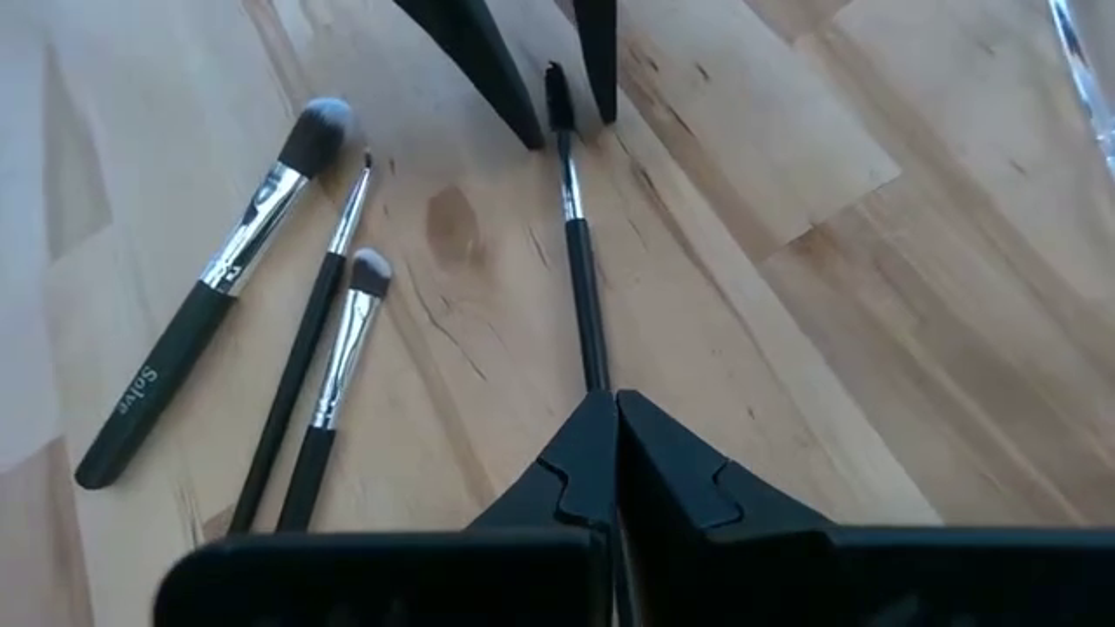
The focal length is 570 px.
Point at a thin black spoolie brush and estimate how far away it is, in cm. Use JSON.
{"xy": [560, 103], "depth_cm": 17.0}
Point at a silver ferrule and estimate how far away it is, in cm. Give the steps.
Pixel: (227, 272)
Edge pixels: (215, 290), (291, 169)
Apparent span = sqrt((291 - 215)^2 + (290 - 169)^2) = 143 px
Real span: about 4.6 cm
Depth = focal length * real span / apparent span = 570 * 4.6 / 143 = 18.3 cm
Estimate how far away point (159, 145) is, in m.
0.220
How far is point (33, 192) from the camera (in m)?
0.233
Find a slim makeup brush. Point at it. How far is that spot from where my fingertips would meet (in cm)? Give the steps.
Where the fingertips would meet: at (623, 411), depth: about 10.9 cm
Slim makeup brush: at (316, 140), depth: about 18.4 cm
Ahead = object depth - fingertip depth = 18.4 - 10.9 = 7.5 cm
Right of the fingertips: about -9.3 cm
Down from the fingertips: about -7.6 cm
Straight-line distance = sqrt(ahead^2 + right^2 + down^2) = sqrt(7.5^2 + (-9.3)^2 + (-7.6)^2) = 14.2 cm
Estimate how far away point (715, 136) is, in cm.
15.8
